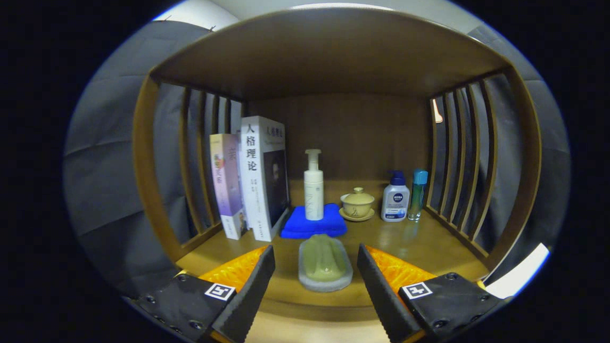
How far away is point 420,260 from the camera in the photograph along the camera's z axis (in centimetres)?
20.7

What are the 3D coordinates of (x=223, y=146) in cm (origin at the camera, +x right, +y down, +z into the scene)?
(-14.8, -5.2, 28.8)

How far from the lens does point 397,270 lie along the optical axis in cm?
8.5

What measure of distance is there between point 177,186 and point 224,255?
0.595 m

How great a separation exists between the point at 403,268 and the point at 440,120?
1.419 feet

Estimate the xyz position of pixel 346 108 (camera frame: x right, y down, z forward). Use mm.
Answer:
(105, -191, 425)

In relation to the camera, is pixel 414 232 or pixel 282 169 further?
pixel 282 169

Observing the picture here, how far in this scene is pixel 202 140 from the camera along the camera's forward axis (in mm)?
311

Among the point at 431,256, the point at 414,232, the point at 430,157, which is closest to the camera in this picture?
the point at 431,256

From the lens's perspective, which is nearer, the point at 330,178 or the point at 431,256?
the point at 431,256

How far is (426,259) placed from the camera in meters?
0.205

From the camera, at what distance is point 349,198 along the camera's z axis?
385 millimetres

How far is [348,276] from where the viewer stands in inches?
7.28

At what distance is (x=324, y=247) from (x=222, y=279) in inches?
6.38

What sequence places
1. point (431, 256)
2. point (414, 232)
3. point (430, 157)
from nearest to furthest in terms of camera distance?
point (431, 256) < point (414, 232) < point (430, 157)

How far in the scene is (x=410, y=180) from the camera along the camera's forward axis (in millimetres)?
417

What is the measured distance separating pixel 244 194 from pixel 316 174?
15.8 cm

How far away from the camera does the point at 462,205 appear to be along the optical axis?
23.6 cm

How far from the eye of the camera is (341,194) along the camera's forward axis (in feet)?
1.534

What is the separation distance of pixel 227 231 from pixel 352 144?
0.381m

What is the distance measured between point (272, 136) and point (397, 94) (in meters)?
0.345

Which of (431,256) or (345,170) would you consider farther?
(345,170)

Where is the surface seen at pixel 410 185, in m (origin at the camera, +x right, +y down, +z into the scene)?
(0.284, 0.040, 0.411)
